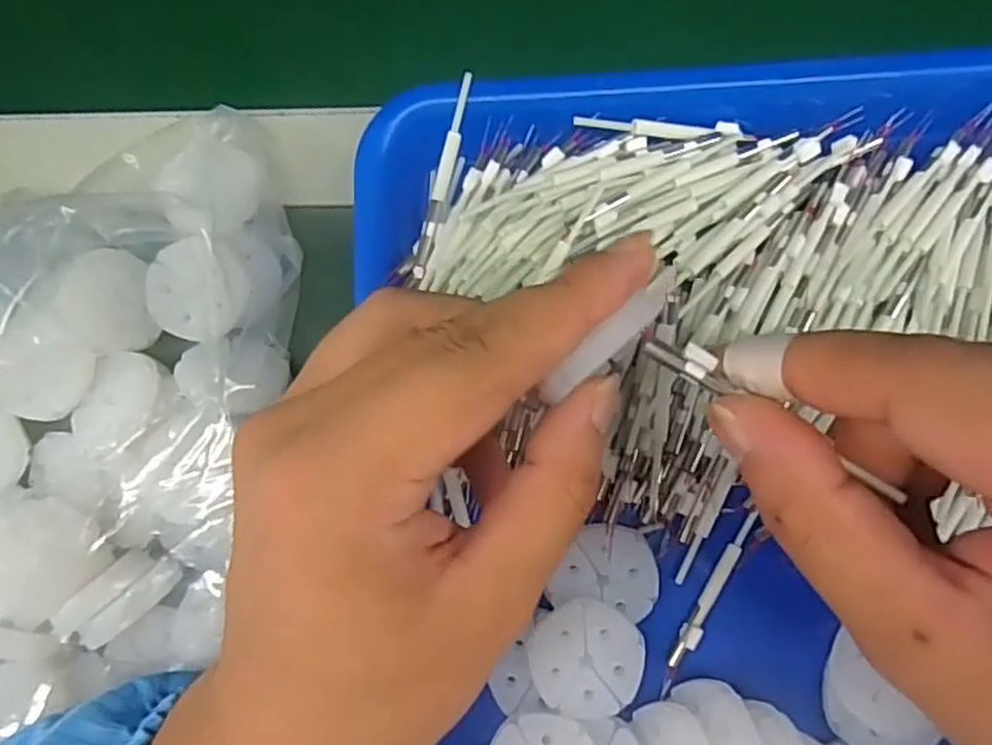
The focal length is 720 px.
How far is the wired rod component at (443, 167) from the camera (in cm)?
25.0
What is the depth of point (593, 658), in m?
0.242
